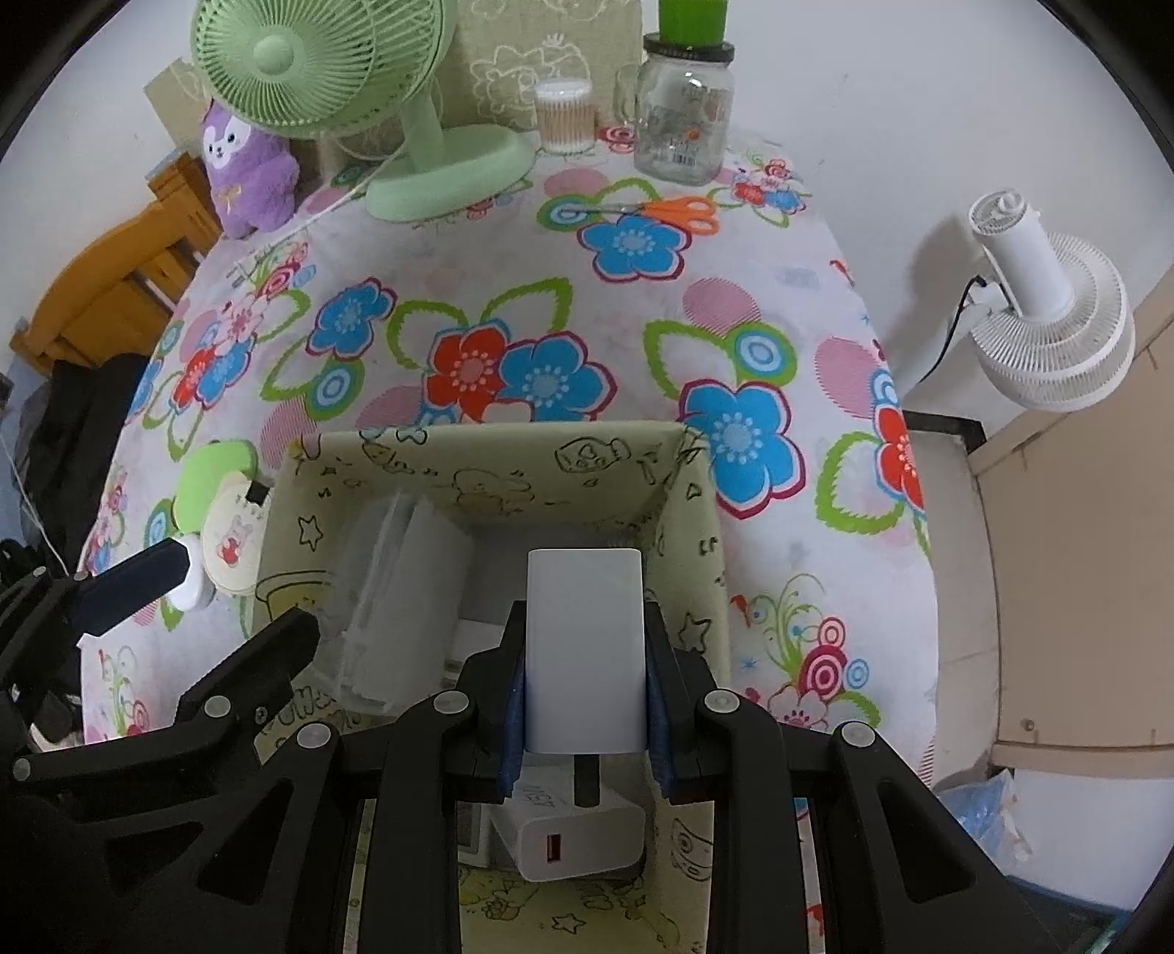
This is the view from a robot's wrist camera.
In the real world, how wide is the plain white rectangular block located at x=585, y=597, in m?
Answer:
Somewhere near 0.025 meters.
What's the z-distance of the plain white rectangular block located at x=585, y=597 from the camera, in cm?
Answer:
It's 9.6 centimeters away.
